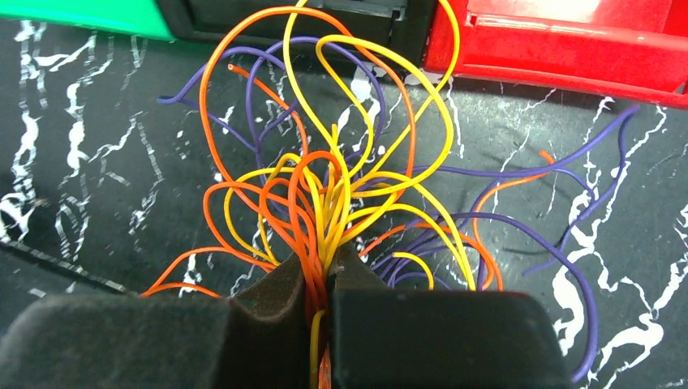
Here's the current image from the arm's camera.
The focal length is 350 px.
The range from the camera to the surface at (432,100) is 187 millimeters.
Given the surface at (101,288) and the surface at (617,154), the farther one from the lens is the surface at (101,288).
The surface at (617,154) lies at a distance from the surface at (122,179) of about 284 millimeters.
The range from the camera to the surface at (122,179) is 220 millimeters.
